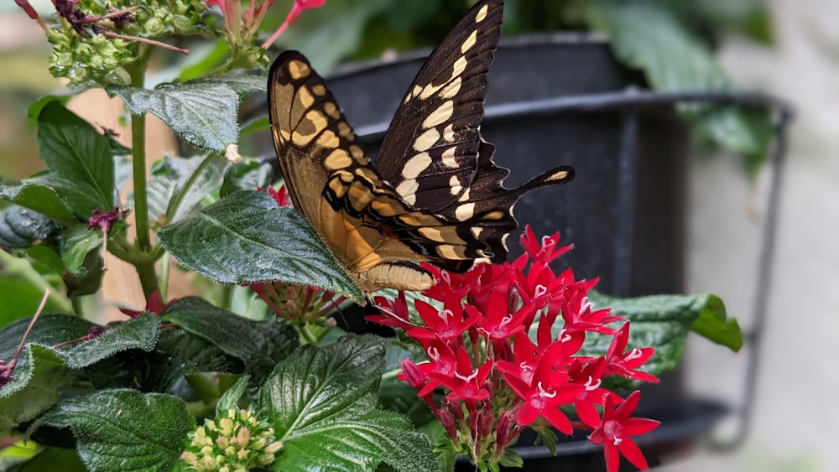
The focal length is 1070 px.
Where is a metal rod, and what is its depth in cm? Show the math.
Location: (601, 105)
Edges: (356, 132), (782, 101)
Apparent size = sqrt((782 - 356)**2 + (132 - 101)**2) = 427 px
Real size ~ 20.0 cm
Depth = focal length * real size / apparent size = 1070 * 20.0 / 427 = 50.1 cm
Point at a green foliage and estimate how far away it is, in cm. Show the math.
Location: (253, 245)
Edges: (163, 228), (357, 288)
Apparent size = sqrt((357 - 163)**2 + (288 - 228)**2) = 203 px
Real size ~ 5.8 cm
Depth = focal length * real size / apparent size = 1070 * 5.8 / 203 = 30.6 cm
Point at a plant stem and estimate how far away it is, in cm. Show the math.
Location: (141, 178)
Edges: (141, 52), (146, 296)
Apparent size = sqrt((146 - 141)**2 + (296 - 52)**2) = 244 px
Real size ~ 7.7 cm
Depth = focal length * real size / apparent size = 1070 * 7.7 / 244 = 33.8 cm
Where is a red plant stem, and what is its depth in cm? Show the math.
Location: (28, 329)
Edges: (8, 370), (49, 287)
Apparent size = sqrt((49 - 8)**2 + (370 - 287)**2) = 93 px
Real size ~ 2.6 cm
Depth = focal length * real size / apparent size = 1070 * 2.6 / 93 = 29.9 cm
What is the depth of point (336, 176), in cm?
31.1
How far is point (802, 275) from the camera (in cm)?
78.3
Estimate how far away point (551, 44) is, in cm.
56.9
